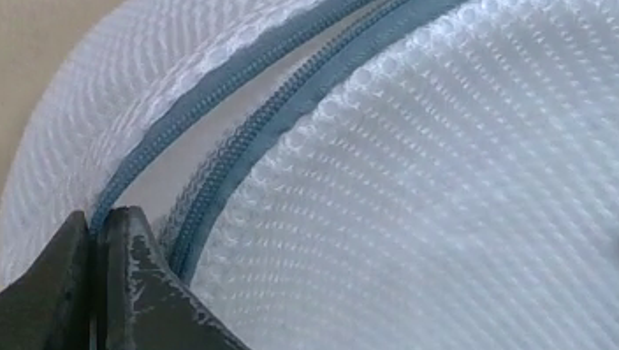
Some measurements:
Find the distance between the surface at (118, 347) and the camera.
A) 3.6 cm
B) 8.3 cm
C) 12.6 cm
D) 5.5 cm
B)

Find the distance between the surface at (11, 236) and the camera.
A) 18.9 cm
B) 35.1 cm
A)

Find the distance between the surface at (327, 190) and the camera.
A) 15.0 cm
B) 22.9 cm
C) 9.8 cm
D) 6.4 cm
A)

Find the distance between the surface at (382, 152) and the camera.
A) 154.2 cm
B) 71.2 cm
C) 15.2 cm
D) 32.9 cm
C)

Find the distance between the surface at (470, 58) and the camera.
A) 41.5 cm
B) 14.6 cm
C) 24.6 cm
B)

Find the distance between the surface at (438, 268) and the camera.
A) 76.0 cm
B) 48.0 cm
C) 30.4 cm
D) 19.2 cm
D)

